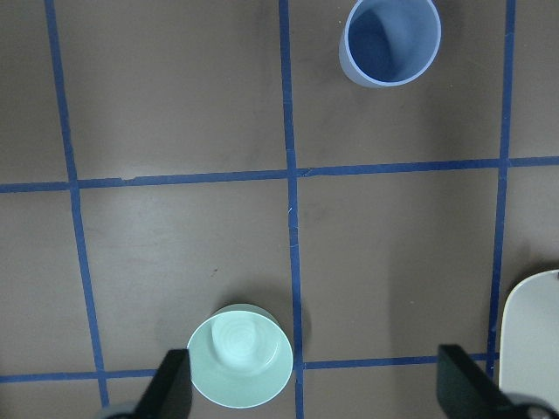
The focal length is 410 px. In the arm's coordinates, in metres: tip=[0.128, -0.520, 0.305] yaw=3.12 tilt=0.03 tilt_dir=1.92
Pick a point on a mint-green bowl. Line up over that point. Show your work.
Mint-green bowl: at (240, 356)
Going straight down, the gripper lands at: (290, 226)
Error right in the image: about -0.065 m
Error up in the image: about -0.160 m
Image right, in the arm's axes = (cos(yaw), sin(yaw)) = (cos(3.12), sin(3.12)) = (-1.000, 0.022)
Image up, in the arm's axes = (-sin(yaw), cos(yaw)) = (-0.022, -1.000)
Move = error right * image right + error up * image up = -0.065 * (-1.000, 0.022) + (-0.160) * (-0.022, -1.000) = (0.069, 0.159) m
Target = tip + move = (0.128, -0.520) + (0.069, 0.159) = (0.197, -0.361) m
Distance to move = sqrt(0.069^2 + 0.159^2) = 0.173 m
Lined up to begin with (within 0.02 m)? 0.173 >= 0.02, so no
